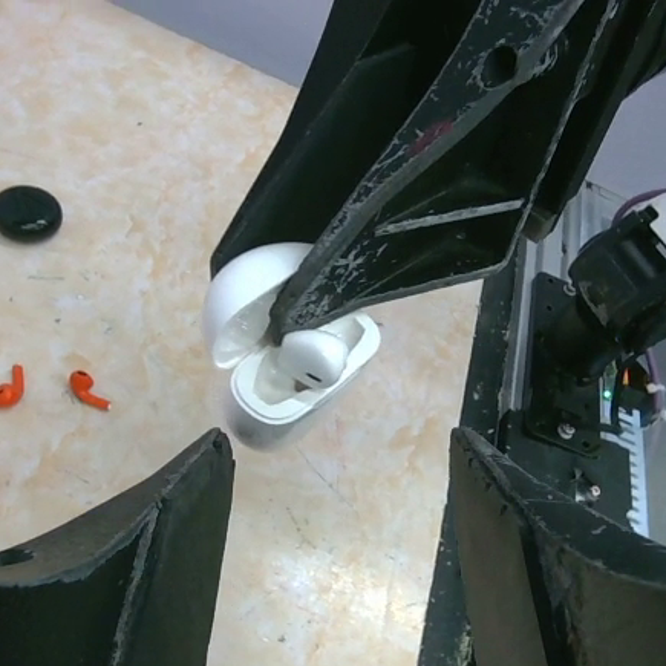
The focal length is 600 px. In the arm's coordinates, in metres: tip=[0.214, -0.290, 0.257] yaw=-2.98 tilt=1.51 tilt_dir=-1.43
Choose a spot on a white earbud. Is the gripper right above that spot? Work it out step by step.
White earbud: at (311, 355)
Going straight down, the gripper lands at: (239, 648)
Offset right in the image ≈ -0.012 m (measured parallel to the ground, though from here the point appears right of the landing spot)
Offset up in the image ≈ 0.013 m
Image right, in the arm's axes = (cos(yaw), sin(yaw)) = (cos(-2.98), sin(-2.98)) = (-0.987, -0.161)
Image up, in the arm's axes = (-sin(yaw), cos(yaw)) = (0.161, -0.987)
Move = offset right · image right + offset up · image up = -0.012 · (-0.987, -0.161) + 0.013 · (0.161, -0.987) = (0.014, -0.011) m
Goal = tip + move = (0.214, -0.290) + (0.014, -0.011) = (0.228, -0.301) m
Distance to move = √(0.014² + (-0.011)²) = 0.018 m
Lined up (within 0.02 m)? 0.018 < 0.02, so yes
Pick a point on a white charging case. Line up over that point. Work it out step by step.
White charging case: at (271, 409)
Going straight down, the gripper lands at: (239, 648)
Offset right in the image ≈ -0.020 m (measured parallel to the ground, though from here the point appears right of the landing spot)
Offset up in the image ≈ 0.002 m
Image right, in the arm's axes = (cos(yaw), sin(yaw)) = (cos(-2.98), sin(-2.98)) = (-0.987, -0.161)
Image up, in the arm's axes = (-sin(yaw), cos(yaw)) = (0.161, -0.987)
Move = offset right · image right + offset up · image up = -0.020 · (-0.987, -0.161) + 0.002 · (0.161, -0.987) = (0.020, 0.001) m
Goal = tip + move = (0.214, -0.290) + (0.020, 0.001) = (0.234, -0.289) m
Distance to move = √(0.020² + 0.001²) = 0.02002 m
Lined up already (within 0.02 m)? 0.02002 ≥ 0.02, so no
